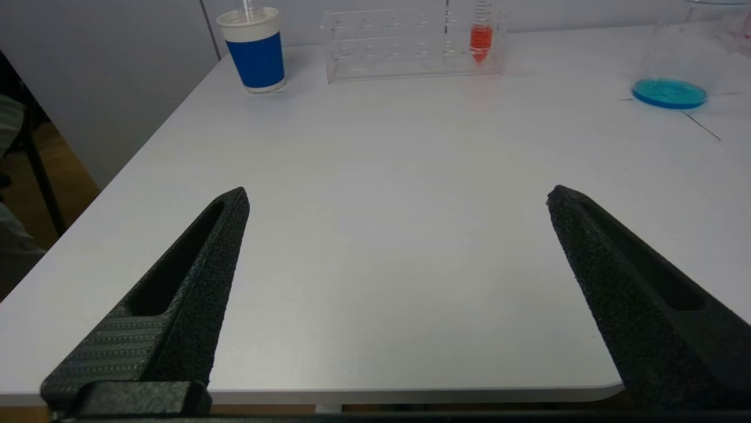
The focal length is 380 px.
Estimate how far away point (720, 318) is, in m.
0.070
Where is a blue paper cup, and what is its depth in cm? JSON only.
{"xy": [251, 34], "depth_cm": 46.2}
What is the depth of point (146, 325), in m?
0.070
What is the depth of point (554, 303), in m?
0.236
